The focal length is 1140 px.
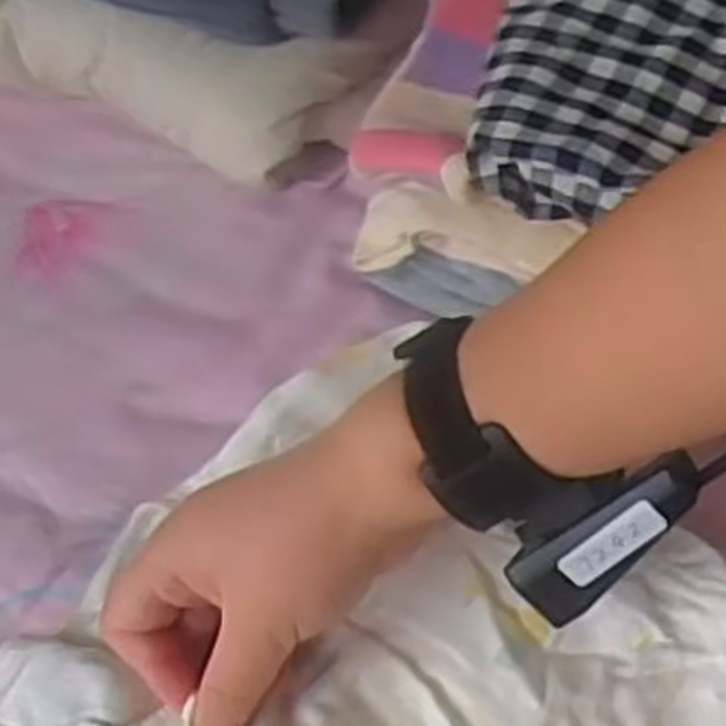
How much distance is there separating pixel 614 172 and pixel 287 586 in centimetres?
18.3

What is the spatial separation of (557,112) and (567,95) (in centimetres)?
1.3

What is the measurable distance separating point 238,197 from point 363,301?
0.106m

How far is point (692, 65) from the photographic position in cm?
42.3

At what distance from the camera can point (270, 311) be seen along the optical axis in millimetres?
564

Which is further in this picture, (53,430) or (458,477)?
(53,430)

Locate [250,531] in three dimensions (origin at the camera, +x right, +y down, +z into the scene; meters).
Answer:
(-0.036, 0.055, 0.376)

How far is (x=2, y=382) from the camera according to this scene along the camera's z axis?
1.821 feet

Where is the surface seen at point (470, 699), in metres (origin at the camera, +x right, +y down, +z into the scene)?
(0.039, 0.119, 0.399)

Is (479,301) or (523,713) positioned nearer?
(523,713)

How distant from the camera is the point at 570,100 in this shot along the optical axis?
16.53 inches

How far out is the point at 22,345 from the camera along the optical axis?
56.8 centimetres

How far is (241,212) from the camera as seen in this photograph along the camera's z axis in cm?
61.1

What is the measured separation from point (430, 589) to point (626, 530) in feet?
0.317

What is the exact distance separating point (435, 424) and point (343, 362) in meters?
0.096

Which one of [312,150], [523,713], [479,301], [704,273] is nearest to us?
[704,273]

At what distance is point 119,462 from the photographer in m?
0.517

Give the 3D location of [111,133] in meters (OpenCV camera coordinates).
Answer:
(-0.142, -0.131, 0.679)

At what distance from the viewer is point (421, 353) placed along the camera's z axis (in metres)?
0.355

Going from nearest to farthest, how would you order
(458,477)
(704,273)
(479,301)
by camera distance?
(704,273) → (458,477) → (479,301)

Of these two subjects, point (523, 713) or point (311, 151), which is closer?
point (523, 713)

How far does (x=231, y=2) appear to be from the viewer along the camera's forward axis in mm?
572

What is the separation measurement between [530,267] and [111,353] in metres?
0.206
